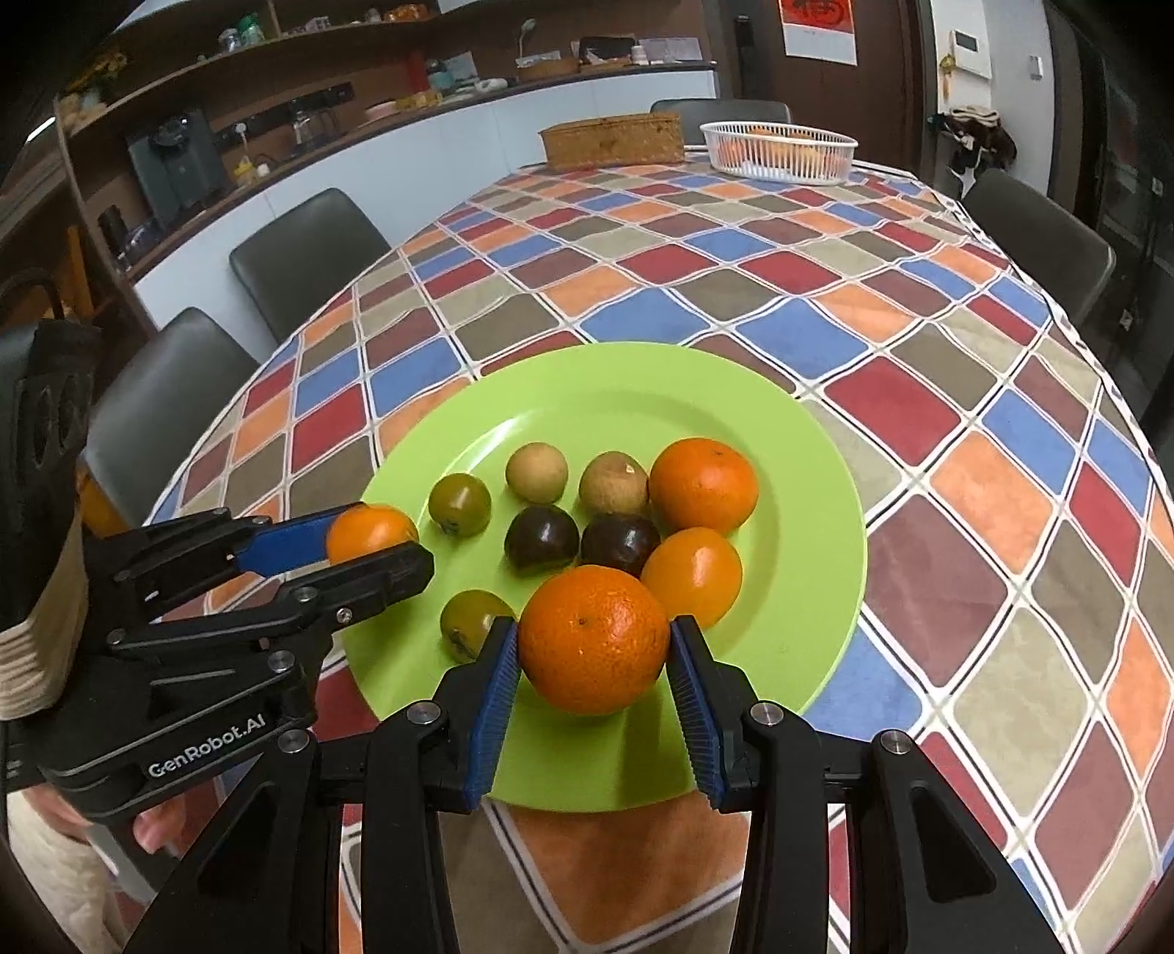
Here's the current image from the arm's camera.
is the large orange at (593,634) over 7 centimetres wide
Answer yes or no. No
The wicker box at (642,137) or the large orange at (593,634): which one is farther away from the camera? wicker box
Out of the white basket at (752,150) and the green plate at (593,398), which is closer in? green plate
